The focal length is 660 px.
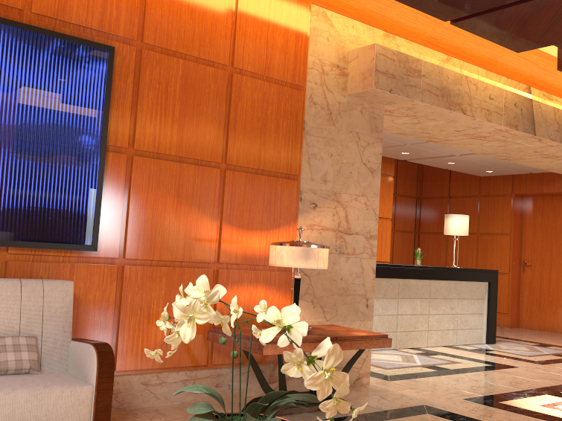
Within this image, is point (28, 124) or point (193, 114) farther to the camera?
point (193, 114)

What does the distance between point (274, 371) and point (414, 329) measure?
398 cm

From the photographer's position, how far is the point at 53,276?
450 cm

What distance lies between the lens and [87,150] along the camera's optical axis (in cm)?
459

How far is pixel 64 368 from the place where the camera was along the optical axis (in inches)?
165

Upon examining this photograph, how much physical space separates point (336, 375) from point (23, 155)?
3.24 meters

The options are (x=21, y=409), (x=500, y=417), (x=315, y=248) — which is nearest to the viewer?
(x=21, y=409)

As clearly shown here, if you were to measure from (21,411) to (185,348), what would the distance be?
5.27 ft

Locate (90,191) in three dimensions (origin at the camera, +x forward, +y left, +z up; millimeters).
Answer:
(4604, 1312, 132)

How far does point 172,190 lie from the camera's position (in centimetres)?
504

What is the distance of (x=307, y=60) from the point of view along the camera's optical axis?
234 inches

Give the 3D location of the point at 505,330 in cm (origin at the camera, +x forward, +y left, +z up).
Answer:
(1243, -427, -229)

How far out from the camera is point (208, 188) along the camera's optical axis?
5239 millimetres

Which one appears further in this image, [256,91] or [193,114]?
[256,91]

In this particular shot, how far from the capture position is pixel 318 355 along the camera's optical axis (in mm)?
1982

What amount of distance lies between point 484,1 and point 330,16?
4.96ft

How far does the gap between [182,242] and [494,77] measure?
4559mm

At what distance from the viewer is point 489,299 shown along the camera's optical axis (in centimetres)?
1010

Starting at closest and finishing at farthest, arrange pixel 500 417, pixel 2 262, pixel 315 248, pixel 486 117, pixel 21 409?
1. pixel 21 409
2. pixel 2 262
3. pixel 315 248
4. pixel 500 417
5. pixel 486 117

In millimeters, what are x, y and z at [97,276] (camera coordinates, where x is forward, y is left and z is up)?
(4685, 1282, -461)

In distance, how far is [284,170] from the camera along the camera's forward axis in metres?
5.70

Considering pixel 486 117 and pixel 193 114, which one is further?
pixel 486 117

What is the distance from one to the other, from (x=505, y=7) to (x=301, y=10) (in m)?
1.74
